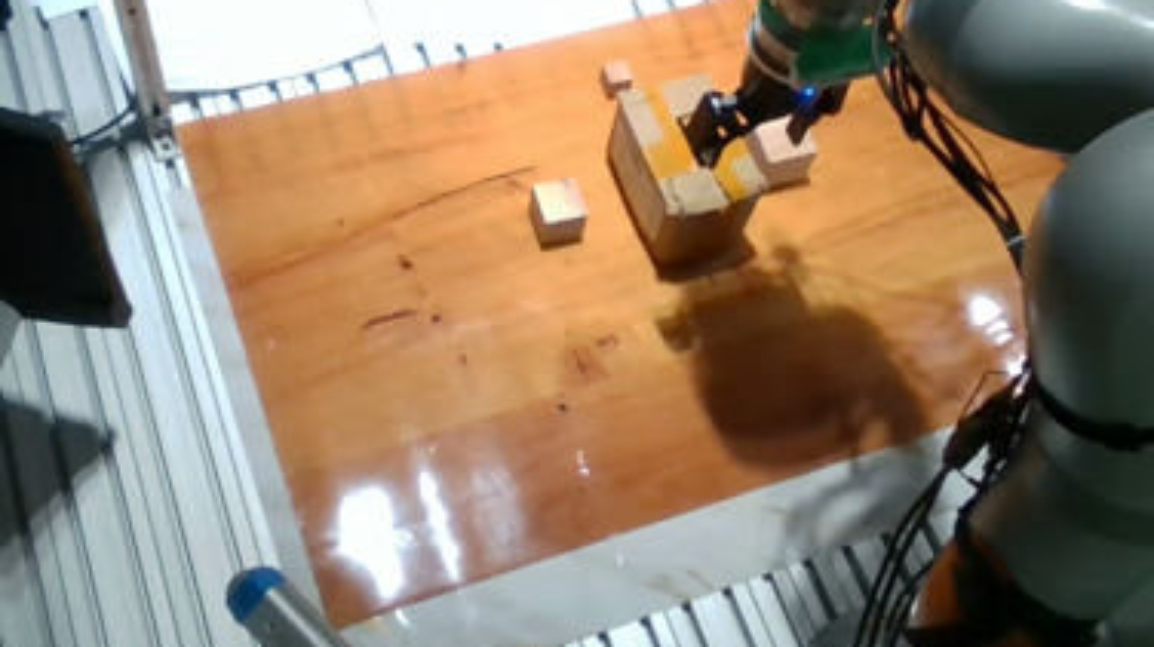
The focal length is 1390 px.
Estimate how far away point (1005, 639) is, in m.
0.929
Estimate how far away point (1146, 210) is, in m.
0.704
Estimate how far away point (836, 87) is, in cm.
127.5
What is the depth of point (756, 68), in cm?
120.7
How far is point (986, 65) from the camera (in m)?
0.844
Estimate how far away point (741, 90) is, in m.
1.247
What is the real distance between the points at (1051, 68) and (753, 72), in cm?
41.2
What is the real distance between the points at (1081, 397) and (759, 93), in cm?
50.7
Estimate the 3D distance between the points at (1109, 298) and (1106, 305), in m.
0.004
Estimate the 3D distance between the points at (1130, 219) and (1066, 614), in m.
0.317
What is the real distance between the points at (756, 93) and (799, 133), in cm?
12.9
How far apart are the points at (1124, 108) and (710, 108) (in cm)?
46.8
